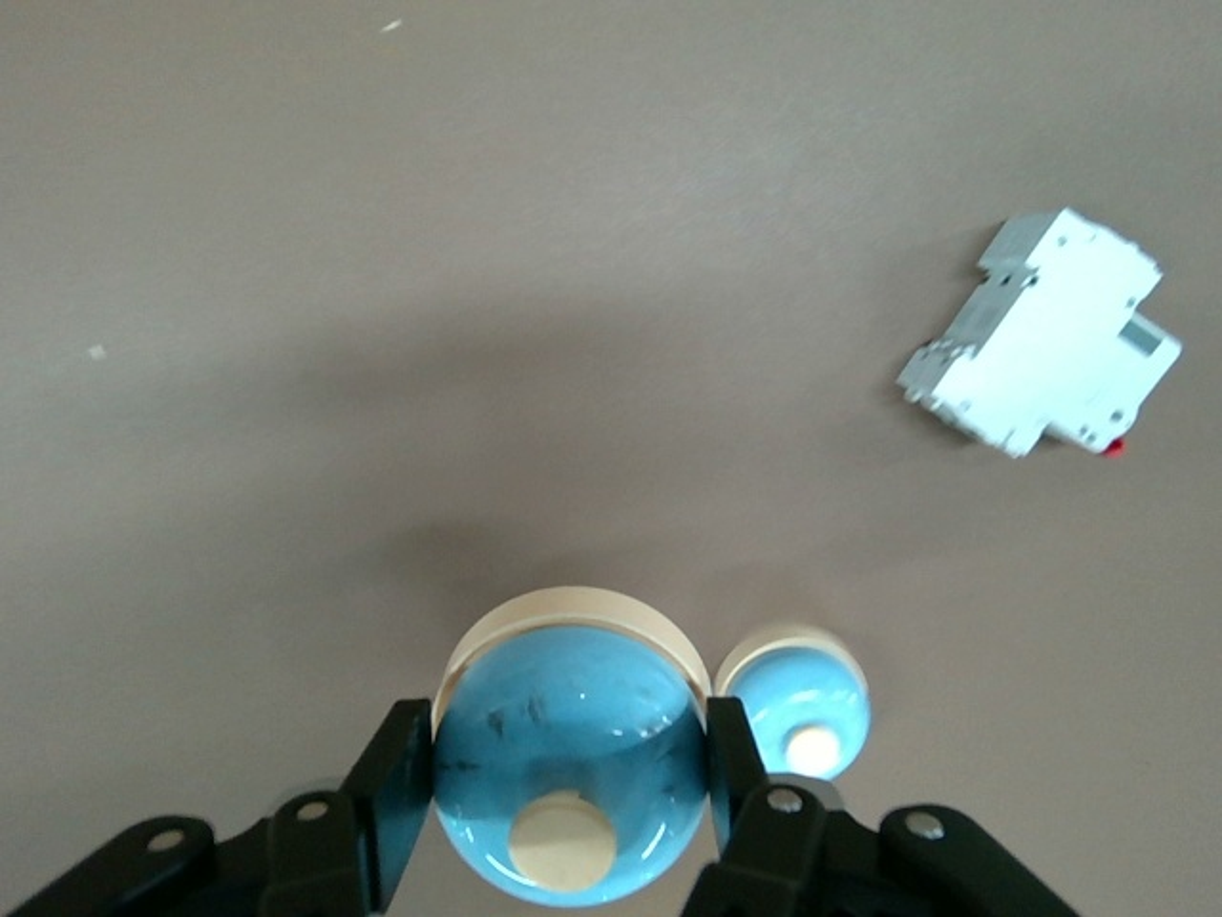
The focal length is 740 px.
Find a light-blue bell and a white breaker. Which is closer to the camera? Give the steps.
Light-blue bell: at (568, 780), depth ~ 13.0 cm
White breaker: at (1041, 337), depth ~ 25.0 cm
Depths: 13.0 < 25.0
Closer to the camera: light-blue bell
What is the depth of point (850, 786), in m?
0.33
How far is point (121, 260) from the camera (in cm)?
27.7
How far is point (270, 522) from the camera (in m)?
0.30
